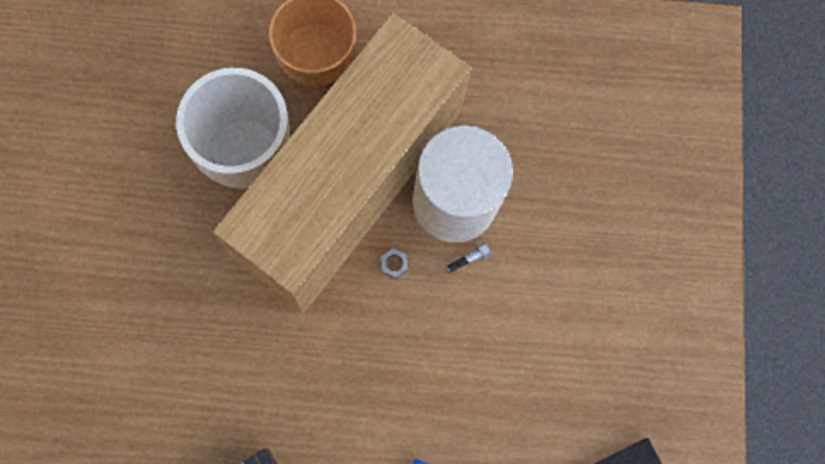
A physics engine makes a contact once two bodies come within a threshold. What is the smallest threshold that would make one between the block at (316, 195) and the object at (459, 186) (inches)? 0.2 in
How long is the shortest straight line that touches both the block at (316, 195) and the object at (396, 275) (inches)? 0.7 in
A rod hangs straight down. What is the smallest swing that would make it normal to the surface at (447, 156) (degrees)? 0 deg
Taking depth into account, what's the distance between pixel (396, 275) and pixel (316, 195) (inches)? 3.7 in
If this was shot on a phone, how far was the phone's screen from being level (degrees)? 12 deg
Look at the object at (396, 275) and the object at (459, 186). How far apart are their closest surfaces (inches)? 0.8 in
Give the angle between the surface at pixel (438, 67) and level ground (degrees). 0 deg
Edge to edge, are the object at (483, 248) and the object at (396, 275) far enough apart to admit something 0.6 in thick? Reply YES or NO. YES
